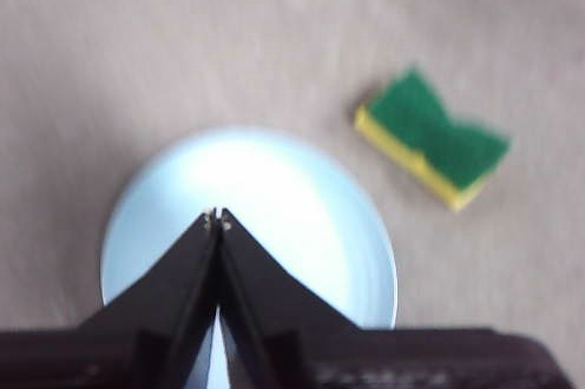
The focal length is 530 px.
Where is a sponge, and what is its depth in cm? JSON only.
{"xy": [449, 153], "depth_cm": 41.8}
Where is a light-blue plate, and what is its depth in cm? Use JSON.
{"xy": [303, 206], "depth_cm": 41.8}
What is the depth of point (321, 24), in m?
0.530
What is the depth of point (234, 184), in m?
0.426
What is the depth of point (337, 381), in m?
0.051
